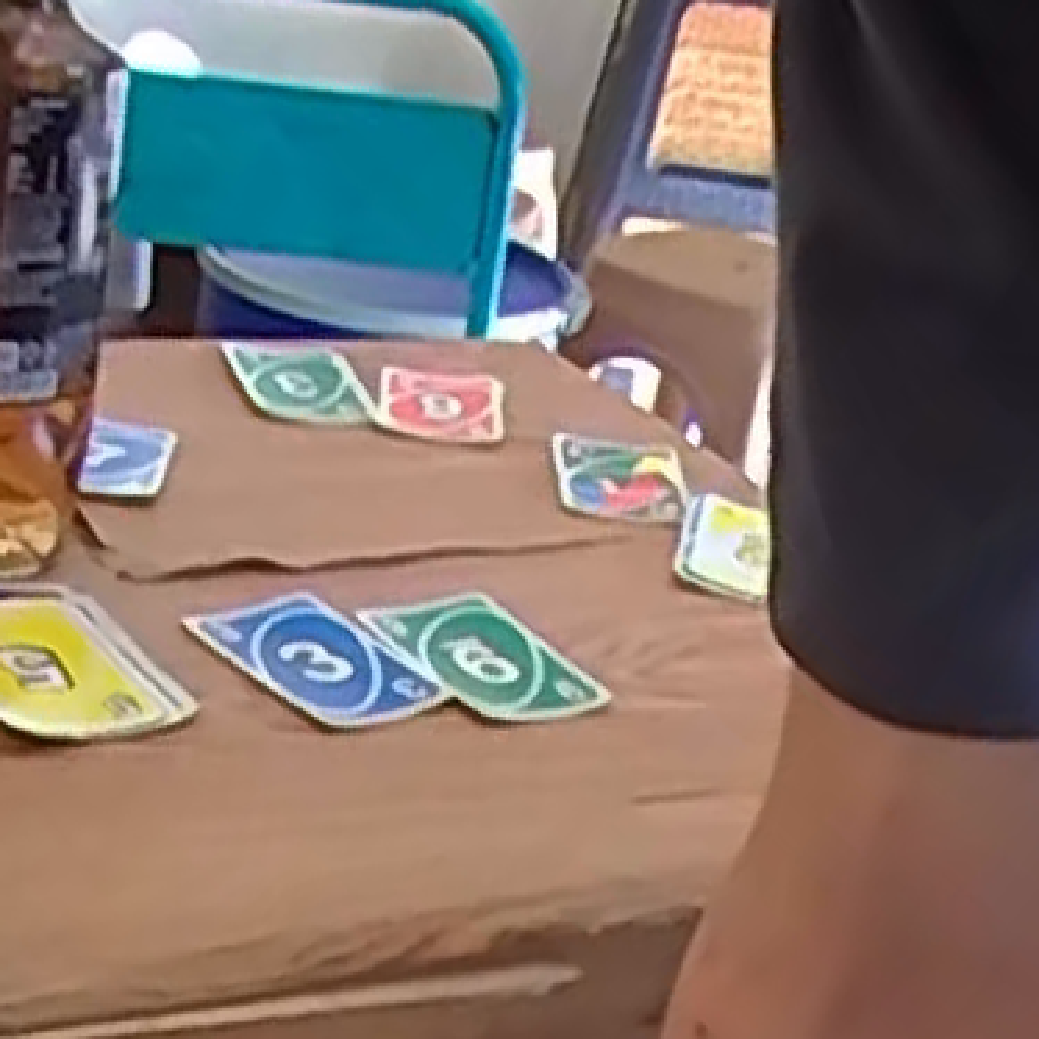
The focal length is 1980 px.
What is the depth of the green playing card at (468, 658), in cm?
68.5
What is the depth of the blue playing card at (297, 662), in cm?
66.9
